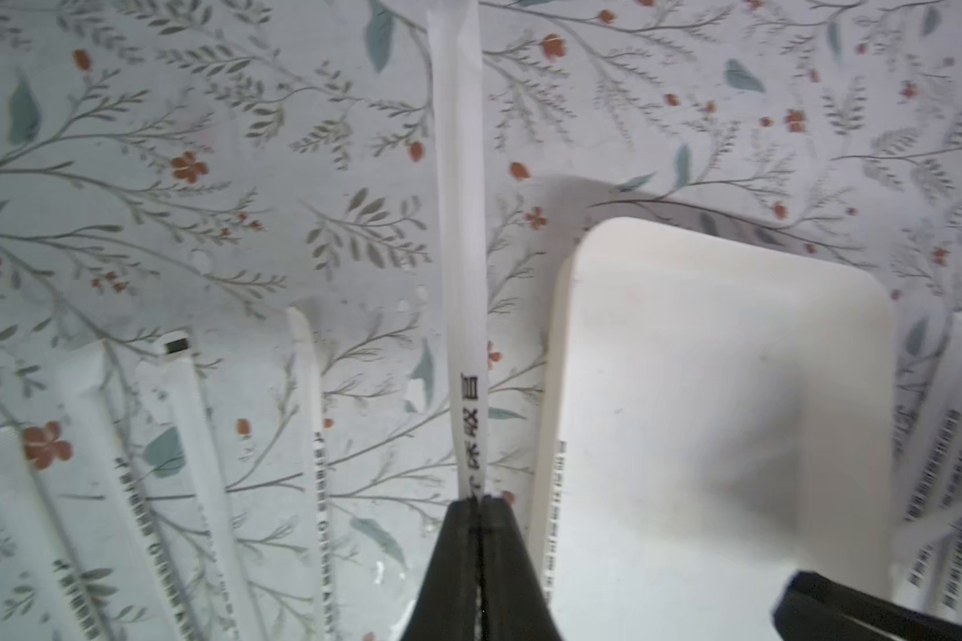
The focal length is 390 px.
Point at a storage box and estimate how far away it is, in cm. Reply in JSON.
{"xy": [712, 377], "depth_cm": 21.7}
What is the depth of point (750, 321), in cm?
22.9
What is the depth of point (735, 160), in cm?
24.8
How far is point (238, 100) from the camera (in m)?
0.188
